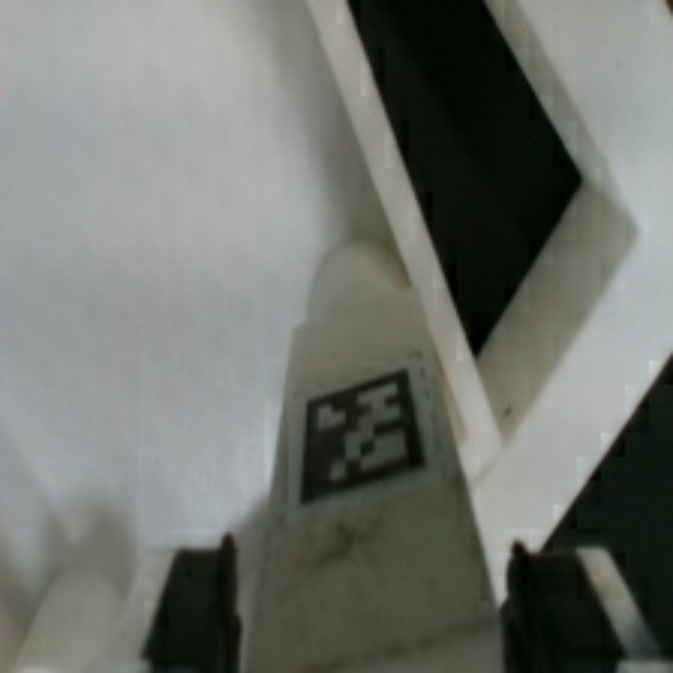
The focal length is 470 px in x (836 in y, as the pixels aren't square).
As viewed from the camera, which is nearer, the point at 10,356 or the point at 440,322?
the point at 440,322

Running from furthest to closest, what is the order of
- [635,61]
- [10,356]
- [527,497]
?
1. [10,356]
2. [527,497]
3. [635,61]

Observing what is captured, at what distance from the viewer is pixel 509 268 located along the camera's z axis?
0.136 meters

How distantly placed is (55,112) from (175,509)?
7.0 centimetres

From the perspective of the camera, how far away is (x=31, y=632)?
0.459 feet

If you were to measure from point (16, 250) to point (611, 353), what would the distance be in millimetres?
160

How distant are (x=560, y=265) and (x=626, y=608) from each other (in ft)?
0.211

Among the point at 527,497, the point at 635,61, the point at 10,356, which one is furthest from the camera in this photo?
the point at 10,356

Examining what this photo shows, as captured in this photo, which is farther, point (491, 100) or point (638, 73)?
point (491, 100)

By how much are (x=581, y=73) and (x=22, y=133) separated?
14.0 centimetres

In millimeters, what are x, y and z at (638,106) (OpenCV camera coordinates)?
(63, -27, 101)

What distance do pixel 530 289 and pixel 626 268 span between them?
0.089 ft

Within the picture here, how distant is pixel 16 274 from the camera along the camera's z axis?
0.138m

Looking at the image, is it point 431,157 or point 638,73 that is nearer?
point 638,73

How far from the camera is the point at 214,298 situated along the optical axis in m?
0.140

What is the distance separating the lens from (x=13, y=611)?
154mm

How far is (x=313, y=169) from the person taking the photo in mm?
131

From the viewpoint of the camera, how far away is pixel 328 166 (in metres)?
0.130

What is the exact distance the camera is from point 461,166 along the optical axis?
0.130m

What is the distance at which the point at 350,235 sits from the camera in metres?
0.133

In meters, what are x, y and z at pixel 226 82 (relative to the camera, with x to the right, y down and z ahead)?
(-0.030, -0.037, 0.126)

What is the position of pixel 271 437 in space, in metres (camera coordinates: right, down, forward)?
(-0.022, 0.019, 0.149)

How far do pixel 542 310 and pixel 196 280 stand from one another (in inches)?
3.79
